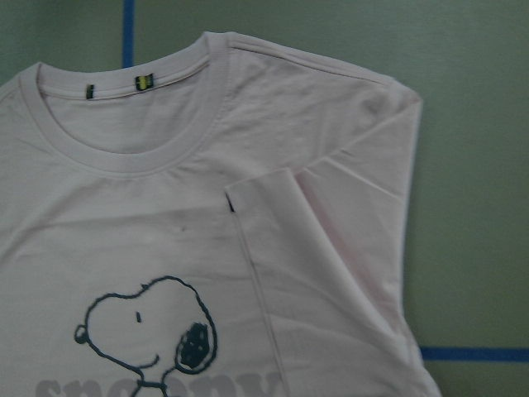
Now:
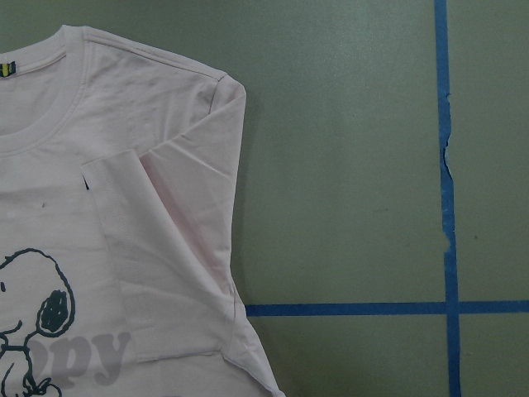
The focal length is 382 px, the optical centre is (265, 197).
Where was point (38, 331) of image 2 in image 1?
[176, 367]
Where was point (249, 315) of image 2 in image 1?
[424, 359]
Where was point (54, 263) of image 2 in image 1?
[194, 293]
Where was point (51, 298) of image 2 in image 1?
[191, 332]
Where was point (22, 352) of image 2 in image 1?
[159, 390]
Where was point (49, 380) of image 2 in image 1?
out of view
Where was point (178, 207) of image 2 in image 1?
[335, 232]
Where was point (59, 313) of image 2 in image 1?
[199, 347]
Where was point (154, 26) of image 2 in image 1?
[305, 30]
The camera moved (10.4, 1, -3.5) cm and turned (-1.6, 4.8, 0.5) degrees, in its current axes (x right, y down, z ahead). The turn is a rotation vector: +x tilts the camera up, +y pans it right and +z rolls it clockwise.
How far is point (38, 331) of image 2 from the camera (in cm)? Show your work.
In image 1: (176, 367)
Lens distortion: small
Corrected for the turn = (176, 367) rotated by (1.6, -4.8, -0.5) degrees = (144, 359)
Disparity in x = 144 - 38 = 106 px
Pixels from centre = 144 - 265 = -121 px
Depth = (focal length × move right - pixels from centre × move ahead) / disparity = (382 × 10.4 - (-121) × (-3.5)) / 106 = (3972.8 - 423.5) / 106 = 3549.3 / 106 = 33.5 cm
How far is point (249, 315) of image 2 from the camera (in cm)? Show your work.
In image 1: (424, 359)
Lens distortion: small
Corrected for the turn = (424, 359) rotated by (1.6, -4.8, -0.5) degrees = (387, 341)
Disparity in x = 387 - 249 = 138 px
Pixels from centre = 387 - 265 = 122 px
Depth = (focal length × move right - pixels from centre × move ahead) / disparity = (382 × 10.4 - 122 × (-3.5)) / 138 = (3972.8 - (-427)) / 138 = 4399.8 / 138 = 31.9 cm
